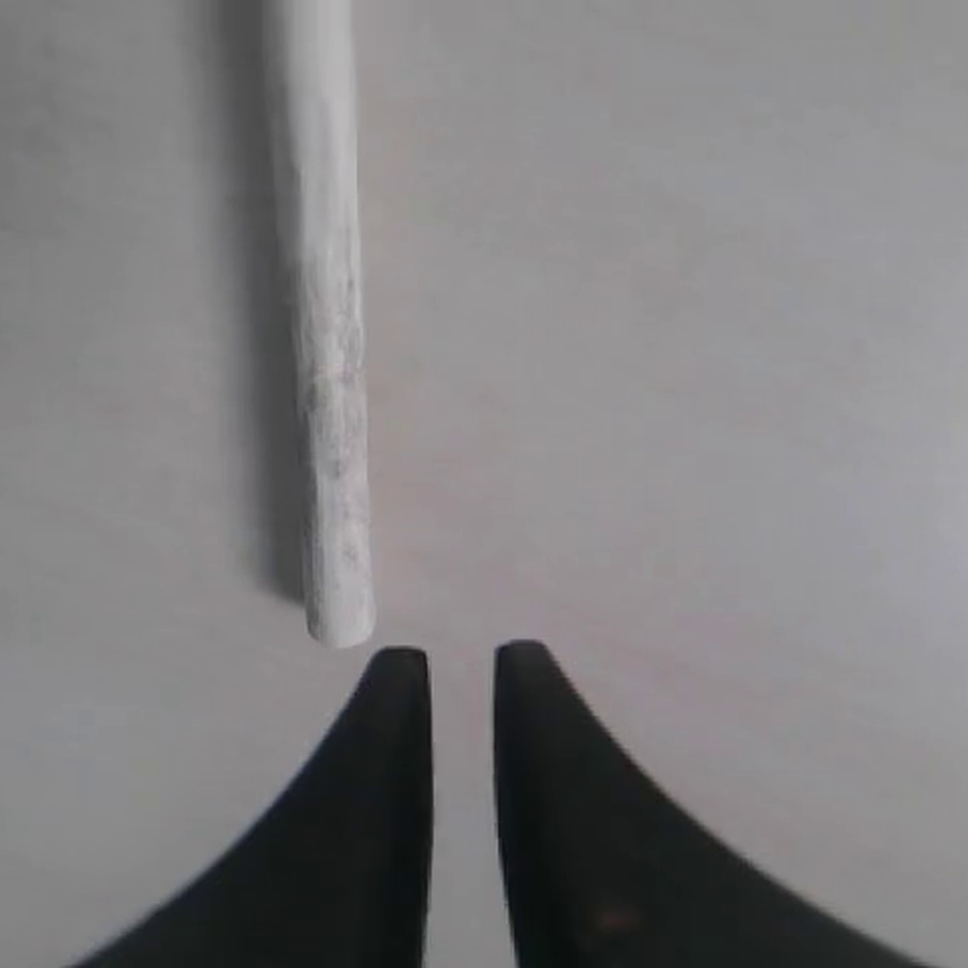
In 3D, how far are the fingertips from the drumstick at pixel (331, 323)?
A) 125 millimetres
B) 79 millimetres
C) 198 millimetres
B) 79 millimetres
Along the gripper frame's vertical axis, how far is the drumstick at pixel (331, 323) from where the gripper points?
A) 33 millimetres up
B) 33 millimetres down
A) 33 millimetres up
